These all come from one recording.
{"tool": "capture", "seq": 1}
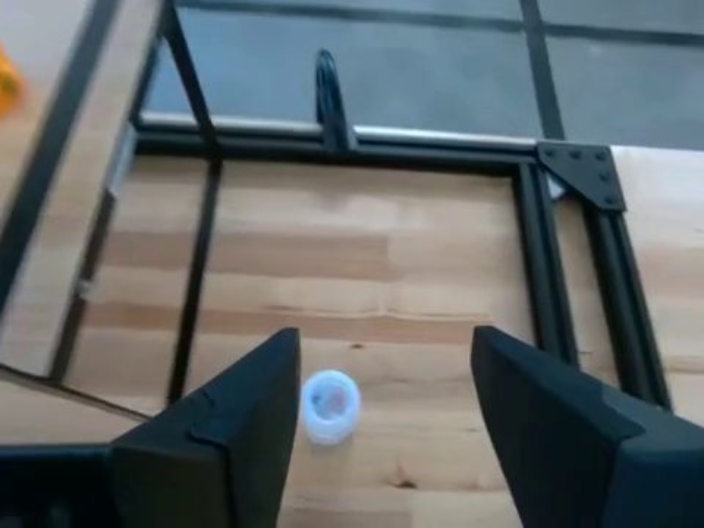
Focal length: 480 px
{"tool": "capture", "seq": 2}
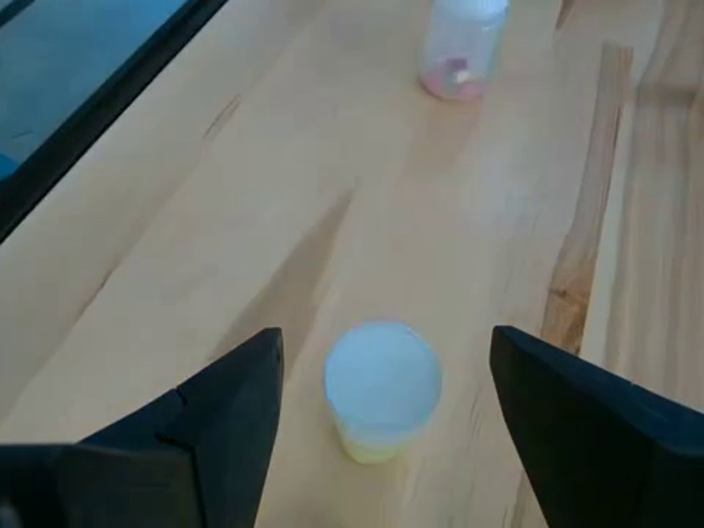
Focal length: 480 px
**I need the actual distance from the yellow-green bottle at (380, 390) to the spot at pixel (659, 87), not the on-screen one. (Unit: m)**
Approximately 0.239 m.

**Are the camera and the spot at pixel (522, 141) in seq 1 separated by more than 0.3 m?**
Yes.

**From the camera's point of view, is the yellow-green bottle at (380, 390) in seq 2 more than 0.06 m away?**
Yes.

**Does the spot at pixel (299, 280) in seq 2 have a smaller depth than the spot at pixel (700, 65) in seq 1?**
Yes.

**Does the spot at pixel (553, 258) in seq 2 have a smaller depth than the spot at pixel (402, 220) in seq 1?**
Yes.

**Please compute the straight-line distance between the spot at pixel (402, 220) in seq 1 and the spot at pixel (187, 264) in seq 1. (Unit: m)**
Approximately 0.165 m.

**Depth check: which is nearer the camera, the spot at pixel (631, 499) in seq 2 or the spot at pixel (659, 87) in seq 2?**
The spot at pixel (631, 499) in seq 2.

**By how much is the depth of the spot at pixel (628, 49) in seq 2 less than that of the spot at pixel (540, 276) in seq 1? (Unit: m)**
0.076 m.

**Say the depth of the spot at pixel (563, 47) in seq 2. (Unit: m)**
Approximately 0.260 m.

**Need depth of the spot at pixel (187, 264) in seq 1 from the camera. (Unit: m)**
Approximately 0.344 m.

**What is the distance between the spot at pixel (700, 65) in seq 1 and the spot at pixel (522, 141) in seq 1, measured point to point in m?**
Approximately 1.794 m.

